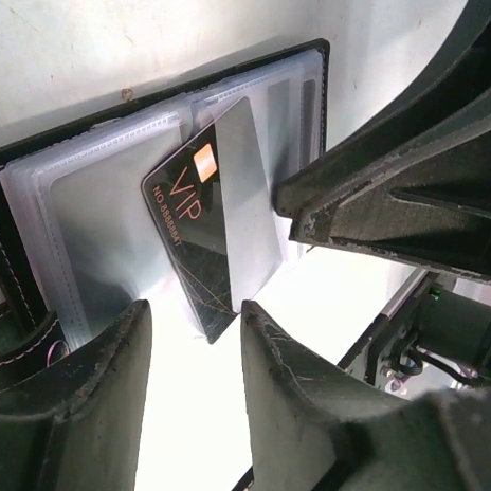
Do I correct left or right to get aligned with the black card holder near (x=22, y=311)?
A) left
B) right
A) left
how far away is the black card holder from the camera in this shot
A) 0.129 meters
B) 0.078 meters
A) 0.129 meters
